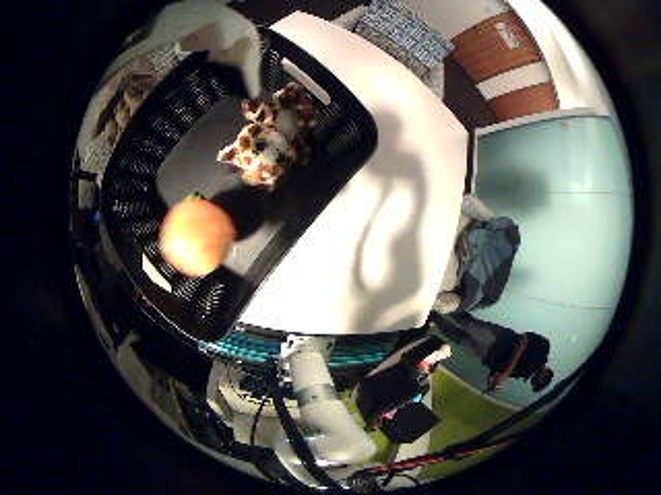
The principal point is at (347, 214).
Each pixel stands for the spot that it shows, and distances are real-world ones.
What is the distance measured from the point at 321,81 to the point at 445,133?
18.83 inches

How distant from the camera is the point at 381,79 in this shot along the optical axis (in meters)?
0.343

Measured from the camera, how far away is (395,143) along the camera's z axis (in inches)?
14.16

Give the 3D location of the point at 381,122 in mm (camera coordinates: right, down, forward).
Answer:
(77, -215, 342)

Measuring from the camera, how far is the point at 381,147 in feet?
1.122

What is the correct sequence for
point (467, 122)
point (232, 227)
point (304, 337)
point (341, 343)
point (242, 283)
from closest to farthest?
point (232, 227)
point (242, 283)
point (304, 337)
point (341, 343)
point (467, 122)

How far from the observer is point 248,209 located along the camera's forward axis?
0.770ft

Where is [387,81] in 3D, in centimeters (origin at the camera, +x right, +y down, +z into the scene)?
(10.8, -37.0, 35.2)

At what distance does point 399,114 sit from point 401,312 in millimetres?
557

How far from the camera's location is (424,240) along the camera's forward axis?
0.405 metres

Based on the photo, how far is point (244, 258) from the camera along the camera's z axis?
230 millimetres

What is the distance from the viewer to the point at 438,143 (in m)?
0.432

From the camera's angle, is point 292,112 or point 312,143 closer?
point 292,112

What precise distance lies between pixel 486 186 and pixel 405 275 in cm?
229.0

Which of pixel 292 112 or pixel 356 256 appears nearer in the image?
pixel 292 112

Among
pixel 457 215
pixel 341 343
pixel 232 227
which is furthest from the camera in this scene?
pixel 457 215

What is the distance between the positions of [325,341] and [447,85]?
3622 mm

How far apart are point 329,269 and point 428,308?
0.401m

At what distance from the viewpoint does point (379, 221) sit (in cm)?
34.3

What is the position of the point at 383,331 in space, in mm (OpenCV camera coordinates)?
(95, 340, 359)

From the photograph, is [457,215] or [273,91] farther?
[457,215]

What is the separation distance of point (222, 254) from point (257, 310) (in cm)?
17.7

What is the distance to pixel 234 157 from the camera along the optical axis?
0.174m
